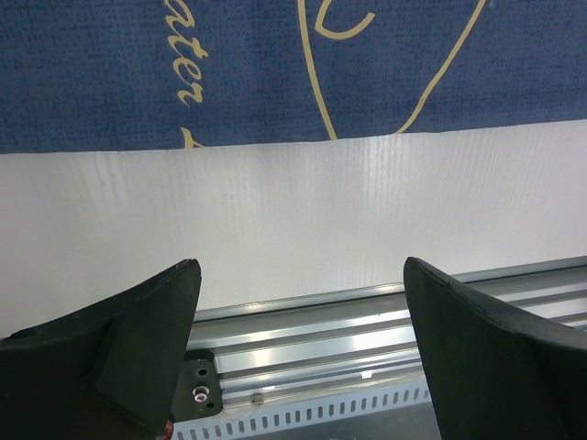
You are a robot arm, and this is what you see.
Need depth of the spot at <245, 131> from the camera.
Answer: 0.208 metres
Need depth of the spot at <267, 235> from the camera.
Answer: 0.250 metres
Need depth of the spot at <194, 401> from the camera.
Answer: 0.303 metres
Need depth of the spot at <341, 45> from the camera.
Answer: 0.201 metres
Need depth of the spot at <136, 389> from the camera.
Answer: 0.093 metres
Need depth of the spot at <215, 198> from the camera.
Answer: 0.231 metres
